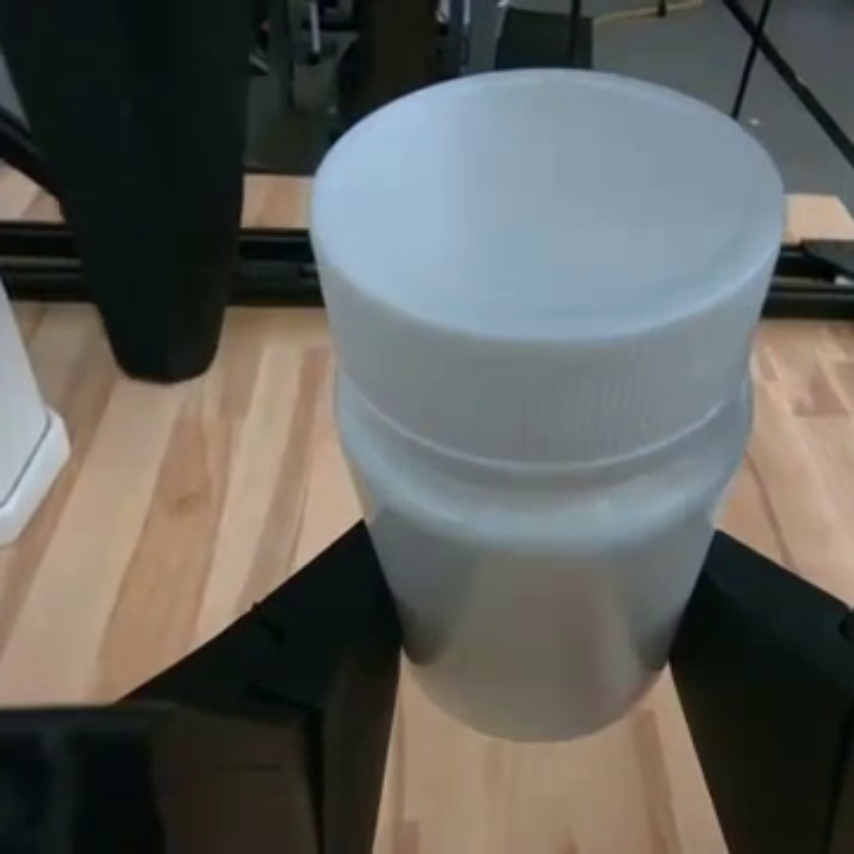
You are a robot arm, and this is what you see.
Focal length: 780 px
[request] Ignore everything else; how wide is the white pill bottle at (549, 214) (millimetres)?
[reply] approximately 34 millimetres
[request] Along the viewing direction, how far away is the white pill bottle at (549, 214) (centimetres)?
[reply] approximately 5.5 centimetres
